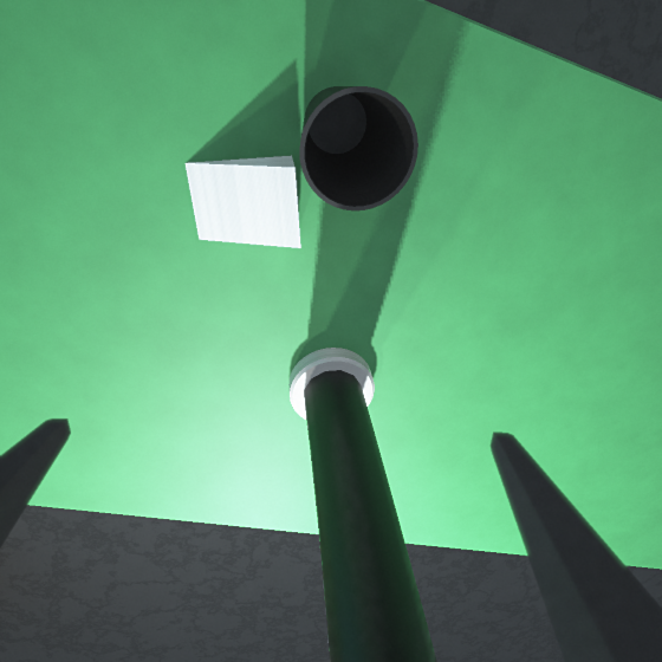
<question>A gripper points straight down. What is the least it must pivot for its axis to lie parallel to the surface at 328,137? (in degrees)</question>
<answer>90 deg</answer>
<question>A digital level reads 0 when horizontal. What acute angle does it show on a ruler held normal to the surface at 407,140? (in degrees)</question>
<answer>7 deg</answer>
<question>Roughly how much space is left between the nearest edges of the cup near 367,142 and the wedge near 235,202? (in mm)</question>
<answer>14mm</answer>
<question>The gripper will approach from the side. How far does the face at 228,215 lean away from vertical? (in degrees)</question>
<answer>66 deg</answer>
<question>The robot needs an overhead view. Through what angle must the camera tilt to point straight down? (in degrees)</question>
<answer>32 deg</answer>
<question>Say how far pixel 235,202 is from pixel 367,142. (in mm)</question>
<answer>117mm</answer>
